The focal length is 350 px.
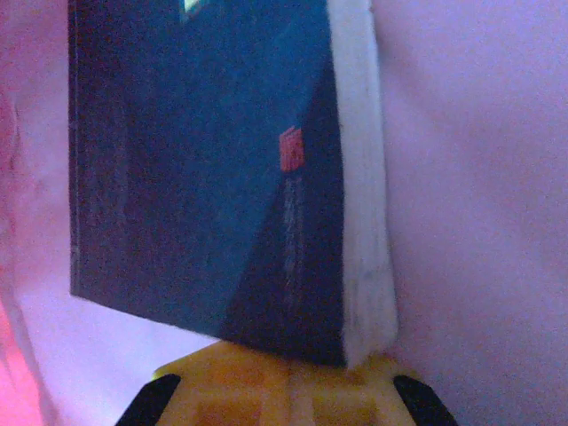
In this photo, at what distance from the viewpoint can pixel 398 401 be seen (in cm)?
5.6

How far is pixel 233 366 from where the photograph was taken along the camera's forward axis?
2.79 inches

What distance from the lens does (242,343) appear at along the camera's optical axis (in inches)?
3.03

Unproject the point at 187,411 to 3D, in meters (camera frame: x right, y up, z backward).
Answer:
(-0.015, -0.032, -0.055)

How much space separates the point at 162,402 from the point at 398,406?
0.04 metres

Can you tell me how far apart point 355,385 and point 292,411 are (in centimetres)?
1.3

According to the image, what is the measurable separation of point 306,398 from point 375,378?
1.4 cm

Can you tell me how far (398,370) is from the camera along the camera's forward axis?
0.217ft

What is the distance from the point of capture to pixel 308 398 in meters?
0.06

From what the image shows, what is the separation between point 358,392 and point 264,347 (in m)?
0.02

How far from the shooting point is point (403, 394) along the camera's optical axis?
58 mm

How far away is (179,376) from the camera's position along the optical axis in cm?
6.3

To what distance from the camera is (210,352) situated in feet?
0.24

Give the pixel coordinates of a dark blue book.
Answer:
[205, 177]

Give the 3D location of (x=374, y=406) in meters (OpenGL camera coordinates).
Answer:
(0.015, -0.032, -0.058)
